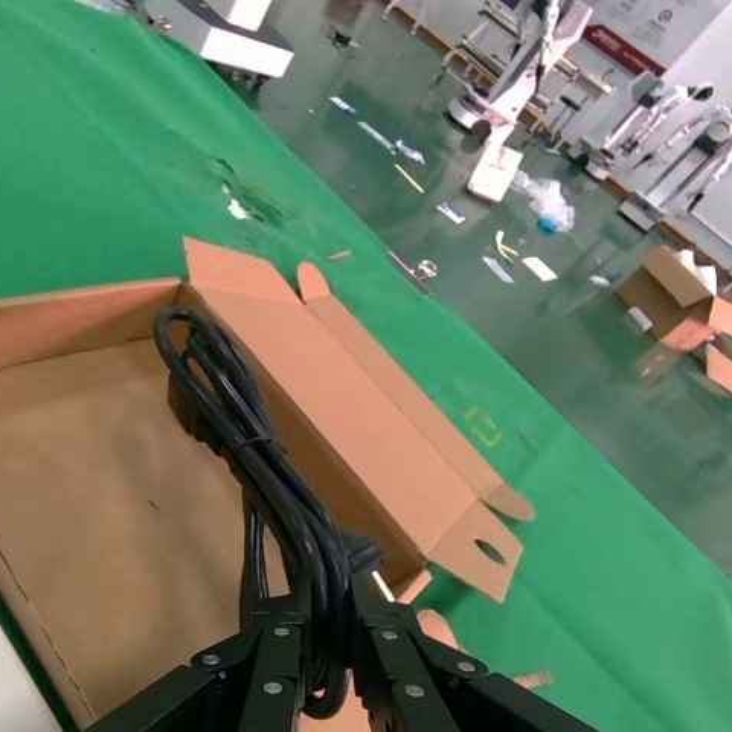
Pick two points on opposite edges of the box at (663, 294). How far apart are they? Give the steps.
Physical size ~ 61.7 cm
Endpoints: (636, 271), (713, 336)
Size in pixels = sqrt((713 - 636)**2 + (336 - 271)**2) = 101 px
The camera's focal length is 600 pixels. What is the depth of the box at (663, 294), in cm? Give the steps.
Distance = focal length * physical size / size in pixels = 600 * 61.7 / 101 = 366.5 cm
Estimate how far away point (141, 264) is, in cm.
47.4
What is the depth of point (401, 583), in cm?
33.6
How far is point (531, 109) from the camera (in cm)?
677.0
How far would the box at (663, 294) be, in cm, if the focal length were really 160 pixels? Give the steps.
Distance = focal length * physical size / size in pixels = 160 * 61.7 / 101 = 97.7 cm
